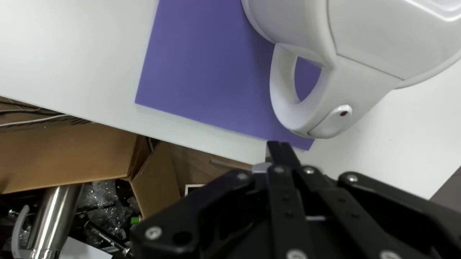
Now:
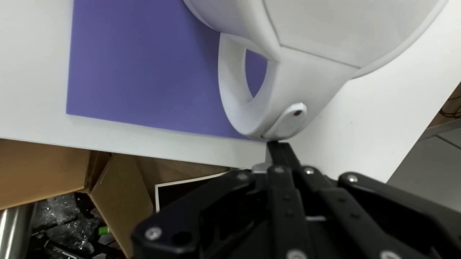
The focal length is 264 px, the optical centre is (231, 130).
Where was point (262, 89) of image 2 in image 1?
[313, 92]
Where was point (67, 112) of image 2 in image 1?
[135, 101]
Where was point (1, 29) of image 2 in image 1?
[98, 29]
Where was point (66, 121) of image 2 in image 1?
[133, 109]
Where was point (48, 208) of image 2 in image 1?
[92, 191]
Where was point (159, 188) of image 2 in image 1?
[188, 188]
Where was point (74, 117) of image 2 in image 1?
[140, 106]
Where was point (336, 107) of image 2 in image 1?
[376, 124]
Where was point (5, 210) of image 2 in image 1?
[58, 187]
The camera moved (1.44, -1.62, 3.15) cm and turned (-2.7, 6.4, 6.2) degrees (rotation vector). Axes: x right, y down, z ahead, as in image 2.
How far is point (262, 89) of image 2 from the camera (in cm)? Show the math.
Match in image 1: (313, 92)
Lens distortion: small
Without the rotation = (313, 92) rotated by (2.7, -6.4, -6.2) degrees = (277, 73)
Parallax in y = 73 - 89 = -16 px
Pixels from centre = 73 - 130 = -57 px
Depth = (focal length × move down - pixels from centre × move ahead) / parallax = (264 × (-1.62) - (-57) × 3.15) / (-16) = (-427.68 - (-179.55)) / (-16) = -248.13 / (-16) = 15.5 cm
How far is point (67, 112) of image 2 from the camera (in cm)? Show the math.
Match in image 1: (135, 101)
Lens distortion: small
Without the rotation = (135, 101) rotated by (2.7, -6.4, -6.2) degrees = (96, 99)
Parallax in x = 96 - 67 = 29 px
Pixels from centre = 96 - 231 = -135 px
Depth = (focal length × move right - pixels from centre × move ahead) / parallax = (264 × 1.44 - (-135) × 3.15) / 29 = (380.16 - (-425.25)) / 29 = 805.41 / 29 = 27.8 cm
